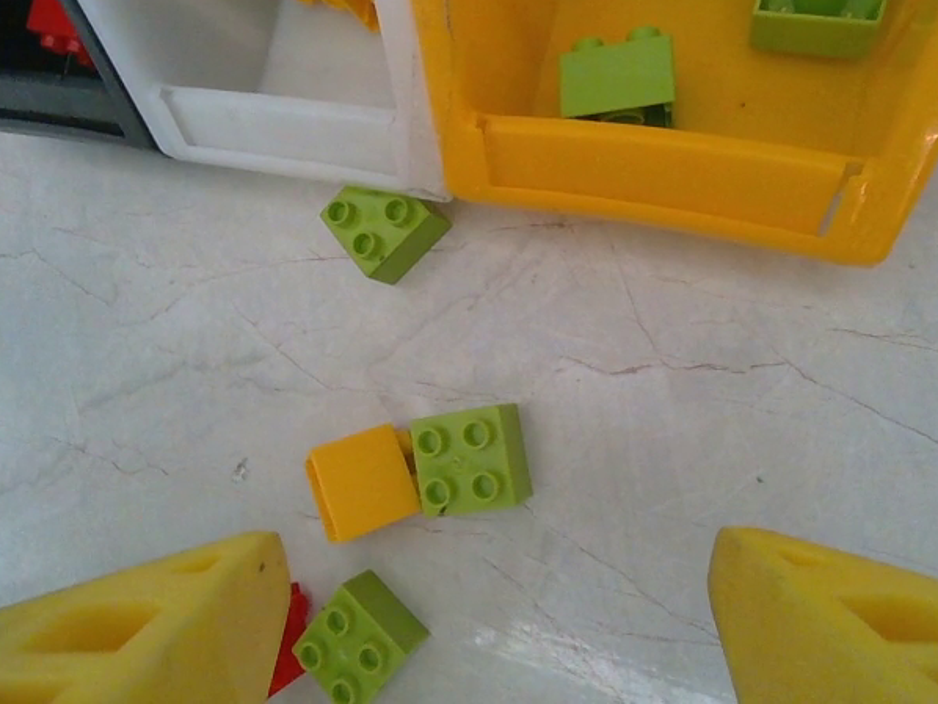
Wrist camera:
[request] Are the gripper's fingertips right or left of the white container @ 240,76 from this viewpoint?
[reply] right
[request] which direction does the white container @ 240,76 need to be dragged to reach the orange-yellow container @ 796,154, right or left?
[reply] right
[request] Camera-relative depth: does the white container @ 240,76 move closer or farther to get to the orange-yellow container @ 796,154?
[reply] closer
